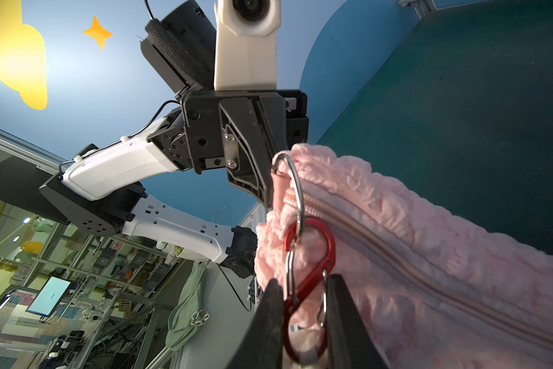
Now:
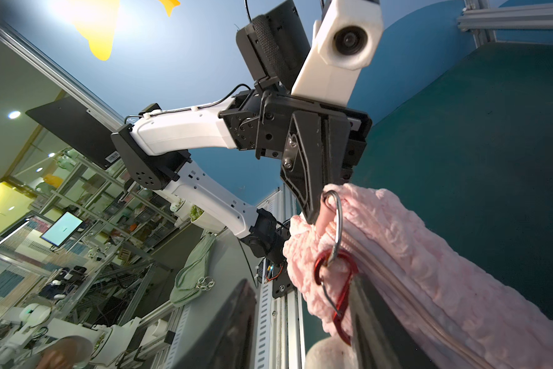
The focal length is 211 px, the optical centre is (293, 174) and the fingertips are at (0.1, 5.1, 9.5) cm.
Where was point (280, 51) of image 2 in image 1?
[192, 56]
